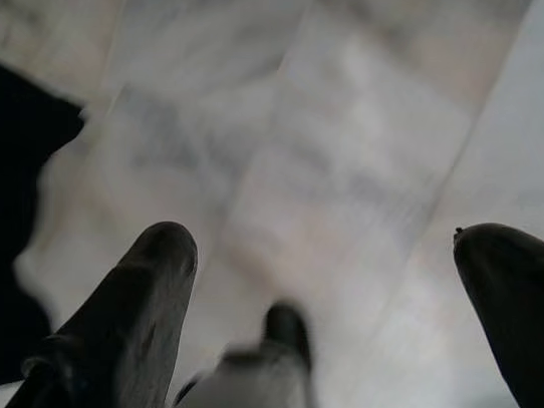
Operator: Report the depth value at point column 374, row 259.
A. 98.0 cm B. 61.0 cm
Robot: B. 61.0 cm
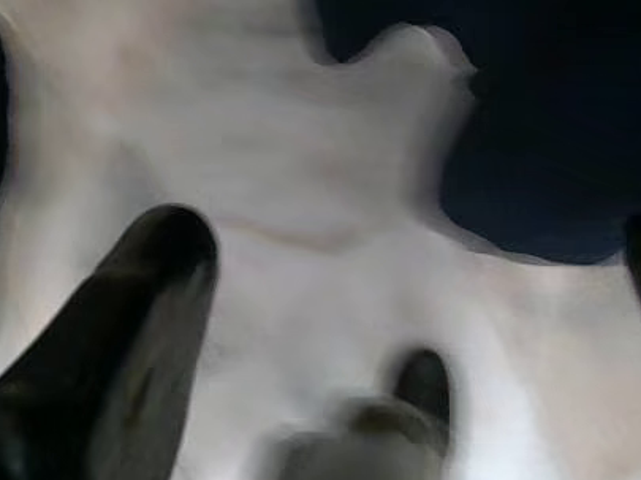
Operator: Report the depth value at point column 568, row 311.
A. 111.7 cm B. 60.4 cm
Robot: B. 60.4 cm
